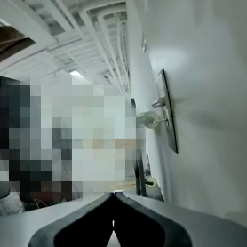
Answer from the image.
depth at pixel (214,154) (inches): 10.3
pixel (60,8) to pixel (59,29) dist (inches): 20.9
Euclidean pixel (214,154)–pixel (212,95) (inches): 4.9
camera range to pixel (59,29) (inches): 63.5
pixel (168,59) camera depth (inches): 16.5
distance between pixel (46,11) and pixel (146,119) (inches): 75.0
